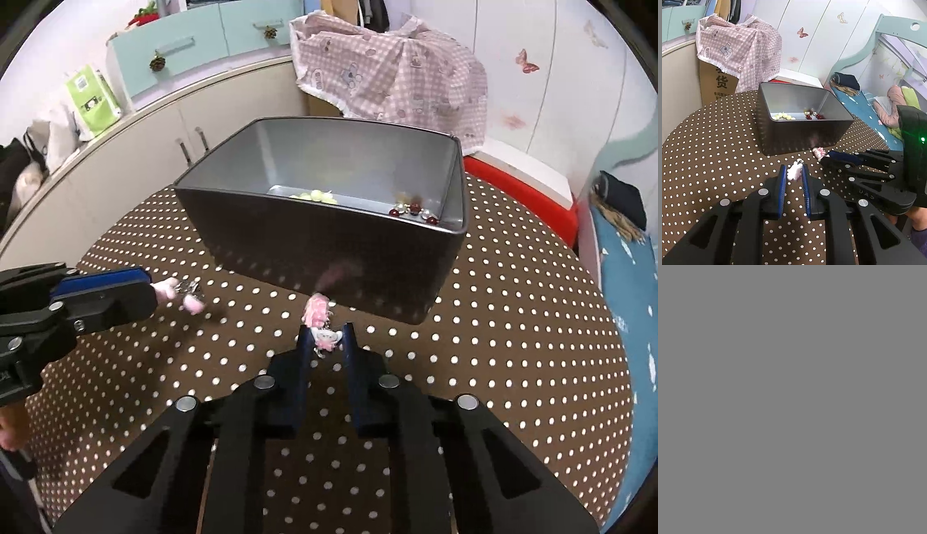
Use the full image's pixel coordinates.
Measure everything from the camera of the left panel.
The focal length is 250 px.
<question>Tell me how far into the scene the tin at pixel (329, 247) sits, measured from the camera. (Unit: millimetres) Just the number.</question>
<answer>106</answer>
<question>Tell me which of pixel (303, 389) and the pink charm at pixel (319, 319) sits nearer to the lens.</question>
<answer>pixel (303, 389)</answer>
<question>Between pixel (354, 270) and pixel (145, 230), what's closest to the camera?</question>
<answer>pixel (354, 270)</answer>
